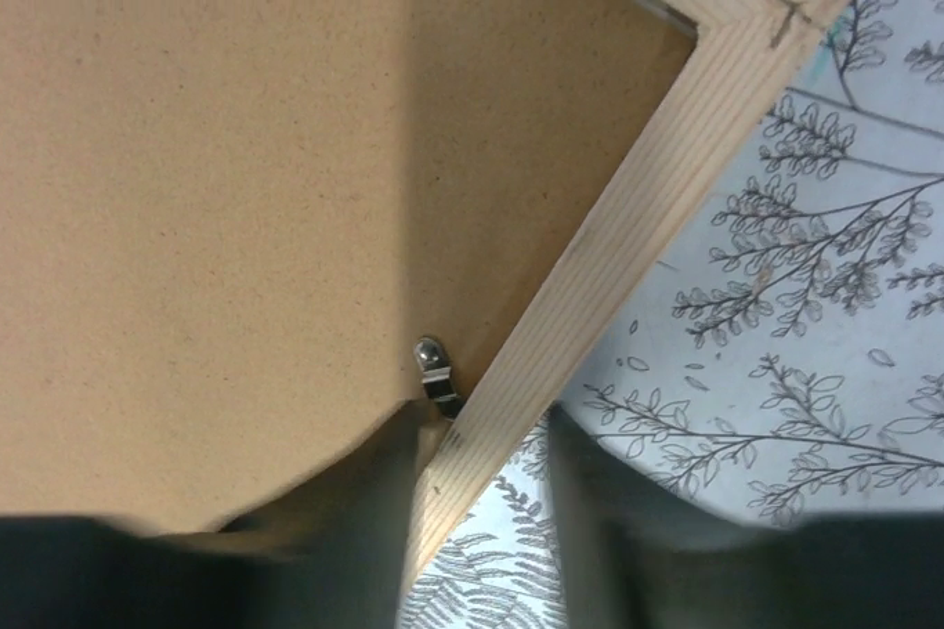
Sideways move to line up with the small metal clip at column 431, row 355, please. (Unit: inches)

0.5 inches left

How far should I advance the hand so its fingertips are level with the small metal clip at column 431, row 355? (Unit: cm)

0.8 centimetres

